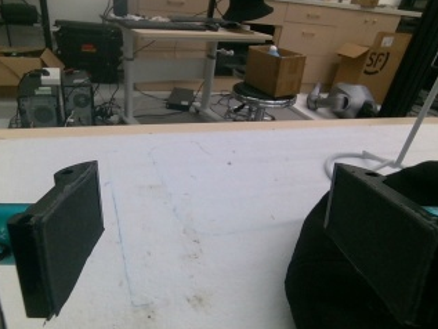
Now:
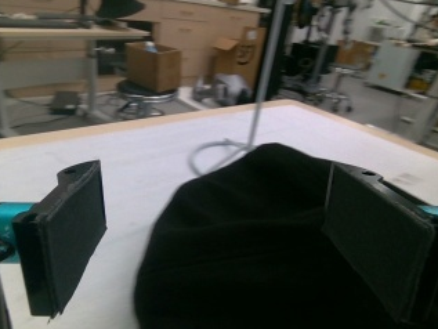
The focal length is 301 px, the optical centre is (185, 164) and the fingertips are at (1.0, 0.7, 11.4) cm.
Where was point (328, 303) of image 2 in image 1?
out of view
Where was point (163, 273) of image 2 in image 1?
[324, 265]
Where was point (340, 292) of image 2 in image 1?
out of view
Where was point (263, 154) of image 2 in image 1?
[431, 170]
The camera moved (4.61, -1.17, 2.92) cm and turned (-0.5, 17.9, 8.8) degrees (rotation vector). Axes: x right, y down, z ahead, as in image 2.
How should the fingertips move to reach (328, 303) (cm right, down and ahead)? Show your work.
Same point in image 1: out of view, so can't triangulate
Depth by eye ≈ 15.3 cm
Right of the camera = (x - centre x) × depth / focal length = (328 - 185) × 15.3 / 301 = 7.3 cm
Down from the camera = (y - centre y) × depth / focal length = (303 - 164) × 15.3 / 301 = 7.1 cm
Offset = (right, down, depth) - fingertips = (7.3, 7.1, 15.3) - (1.0, 0.7, 11.4) = (6.3, 6.4, 3.9) cm
Between the fingers? no
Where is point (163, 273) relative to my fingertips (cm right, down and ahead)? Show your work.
Same point in image 1: (324, 265)
Lens distortion: small
Without the rotation = (324, 265) rotated by (0.5, -17.9, -8.8) degrees = (233, 239)
Shift in x = 233 - 163 = 70 px
Pixels from centre = 233 - 185 = 48 px
Depth = (focal length × move right - pixels from centre × move ahead) / shift = (301 × 4.61 - 48 × 2.92) / 70 = (1387.61 - 140.16) / 70 = 1247.45 / 70 = 17.8 cm
Right of the camera = (x - centre x) × depth / focal length = (163 - 185) × 17.8 / 301 = -1.3 cm
Down from the camera = (y - centre y) × depth / focal length = (273 - 164) × 17.8 / 301 = 6.4 cm
Offset = (right, down, depth) - fingertips = (-1.3, 6.4, 17.8) - (1.0, 0.7, 11.4) = (-2.3, 5.7, 6.4) cm
Between the fingers? no
